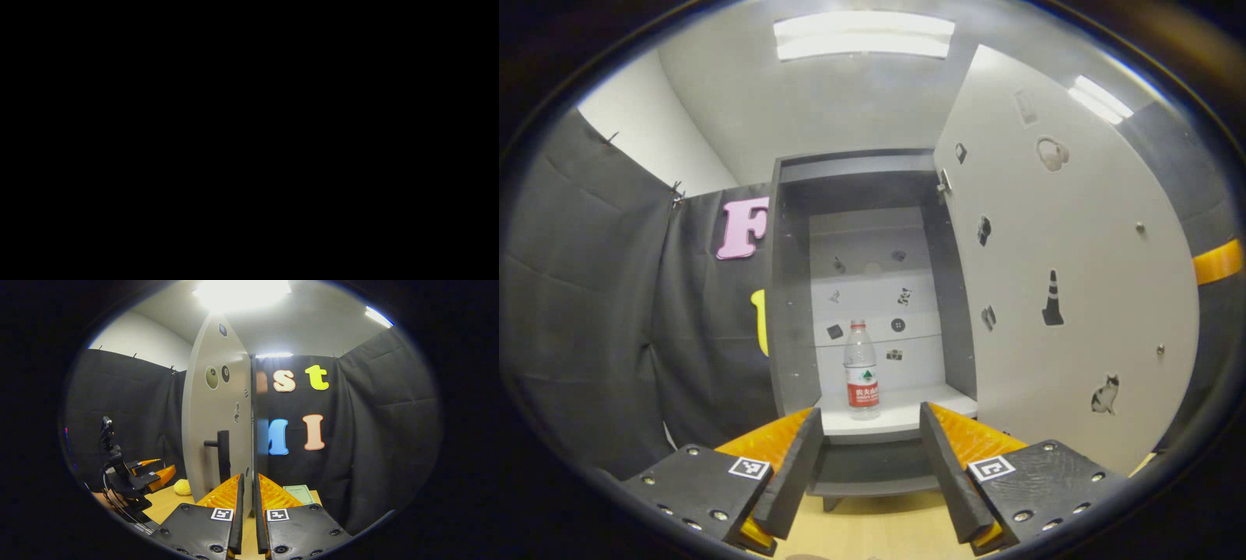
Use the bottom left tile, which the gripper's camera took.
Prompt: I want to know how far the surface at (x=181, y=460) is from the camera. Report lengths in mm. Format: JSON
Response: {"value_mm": 801}

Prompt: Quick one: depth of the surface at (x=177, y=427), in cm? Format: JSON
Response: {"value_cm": 80.8}

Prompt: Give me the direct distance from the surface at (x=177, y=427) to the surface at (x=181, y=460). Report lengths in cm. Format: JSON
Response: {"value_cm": 27.8}

